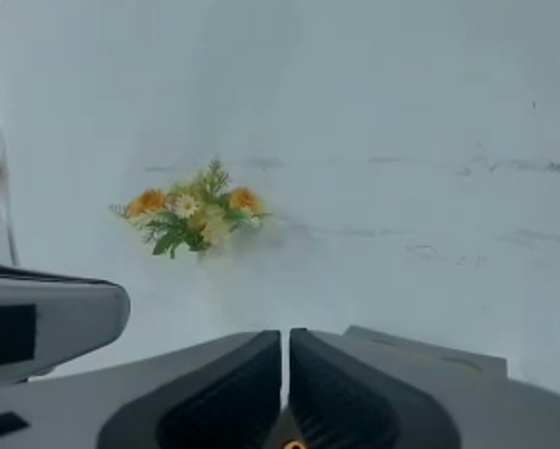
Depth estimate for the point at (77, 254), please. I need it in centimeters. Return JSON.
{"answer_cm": 79.5}
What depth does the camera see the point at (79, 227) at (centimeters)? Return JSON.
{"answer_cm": 76.4}
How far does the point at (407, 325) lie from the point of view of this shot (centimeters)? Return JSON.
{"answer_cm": 42.5}
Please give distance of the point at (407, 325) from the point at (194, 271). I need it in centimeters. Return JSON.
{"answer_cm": 41.1}
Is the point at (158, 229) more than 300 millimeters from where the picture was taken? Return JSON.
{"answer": true}
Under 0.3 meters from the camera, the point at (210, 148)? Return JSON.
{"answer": false}
